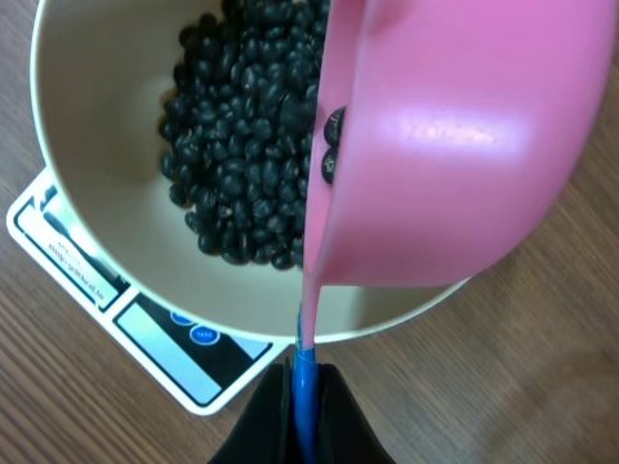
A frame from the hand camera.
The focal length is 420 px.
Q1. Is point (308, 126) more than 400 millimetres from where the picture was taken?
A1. No.

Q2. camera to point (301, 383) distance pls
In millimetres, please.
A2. 75 millimetres.

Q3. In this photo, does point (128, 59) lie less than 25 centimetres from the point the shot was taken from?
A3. Yes.

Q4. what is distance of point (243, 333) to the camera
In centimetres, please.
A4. 13.4 centimetres.

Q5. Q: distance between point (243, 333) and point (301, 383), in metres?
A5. 0.062 metres.

